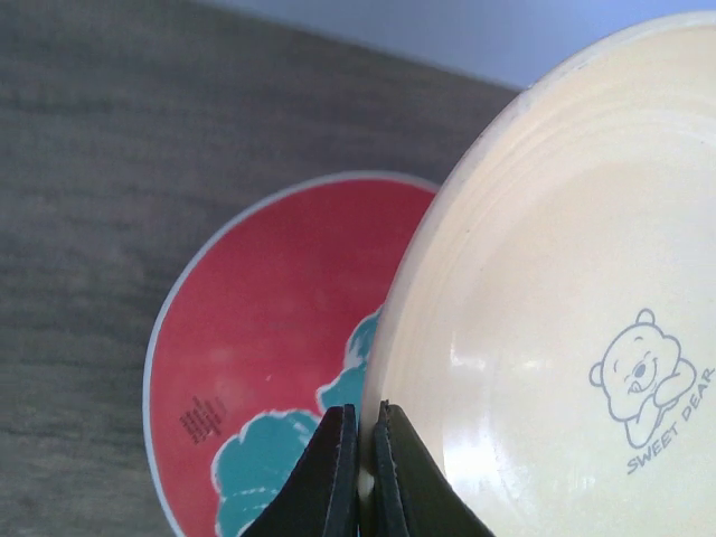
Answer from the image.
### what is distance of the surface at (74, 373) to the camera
The camera sees the surface at (74, 373) at a depth of 21 cm.

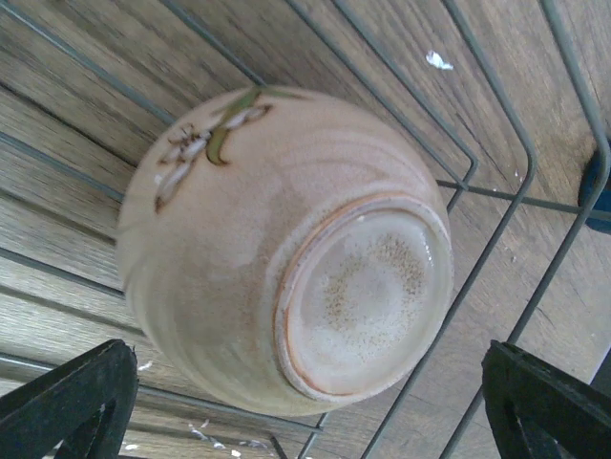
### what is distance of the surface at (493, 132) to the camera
The camera sees the surface at (493, 132) at a depth of 24 cm.

